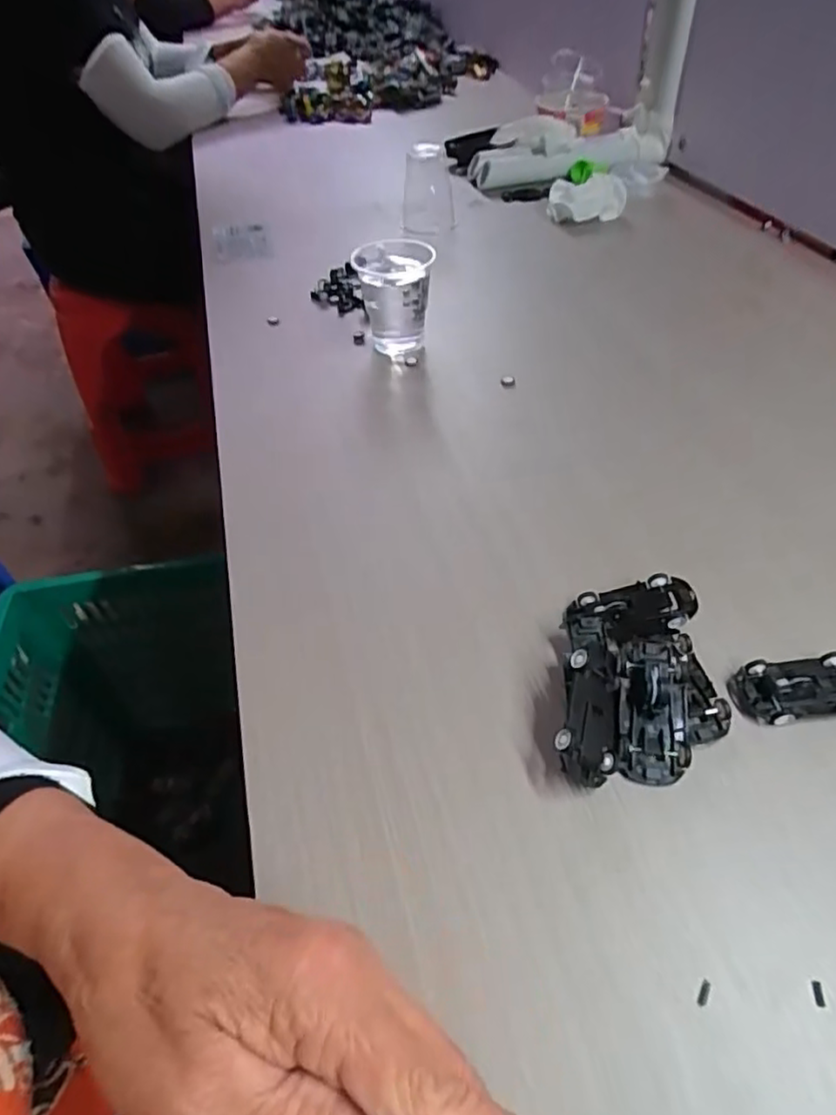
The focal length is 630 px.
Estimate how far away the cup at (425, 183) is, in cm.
67.5
